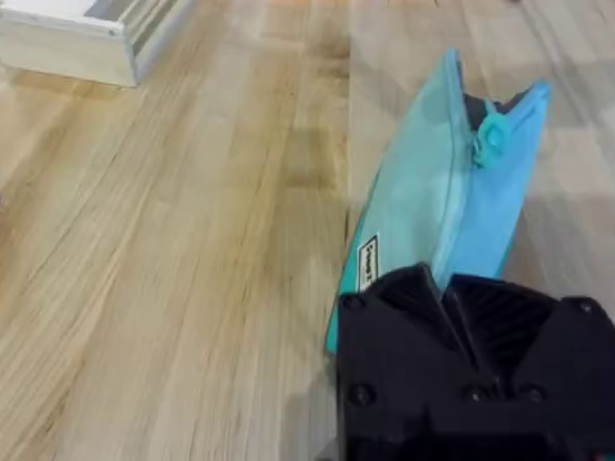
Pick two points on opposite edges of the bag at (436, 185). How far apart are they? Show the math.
Real size ≈ 8.8 cm
Edge pixels: (379, 165), (518, 215)
Size in the image = sqrt((518 - 379)^2 + (215 - 165)^2) = 148 px
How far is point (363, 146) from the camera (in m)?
0.383
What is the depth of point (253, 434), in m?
0.234
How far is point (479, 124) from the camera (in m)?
0.244
